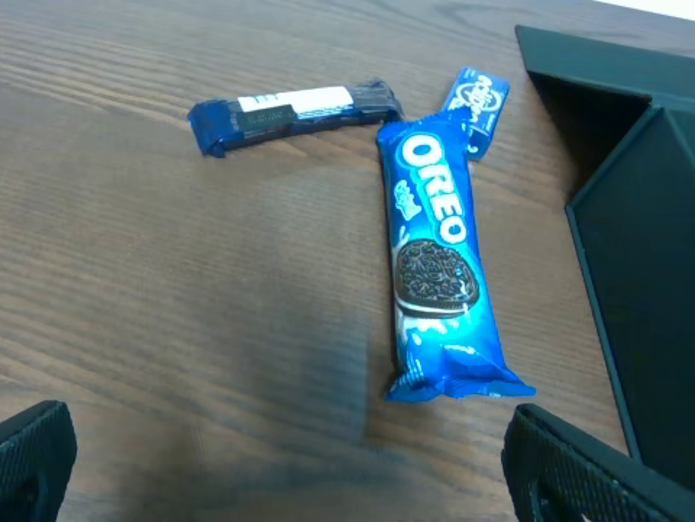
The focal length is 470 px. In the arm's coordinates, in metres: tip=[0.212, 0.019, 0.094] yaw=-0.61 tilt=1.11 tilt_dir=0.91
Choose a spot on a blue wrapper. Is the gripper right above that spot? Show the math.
Blue wrapper: pixel (448, 342)
Where the gripper would land: (251, 515)
Offset right in the image ~ 0.074 m
Offset up in the image ~ 0.059 m
Image right, in the arm's axes = (cos(yaw), sin(yaw)) = (cos(-0.61), sin(-0.61)) = (0.820, -0.573)
Image up, in the arm's axes = (-sin(yaw), cos(yaw)) = (0.573, 0.820)
Move = offset right * image right + offset up * image up = 0.074 * (0.820, -0.573) + 0.059 * (0.573, 0.820) = (0.094, 0.006) m
New position = tip + move = (0.212, 0.019) + (0.094, 0.006) = (0.306, 0.025) m
Length of the move = sqrt(0.094**2 + 0.006**2) = 0.094 m
Lined up (within 0.02 m)? 0.094 >= 0.02, so no
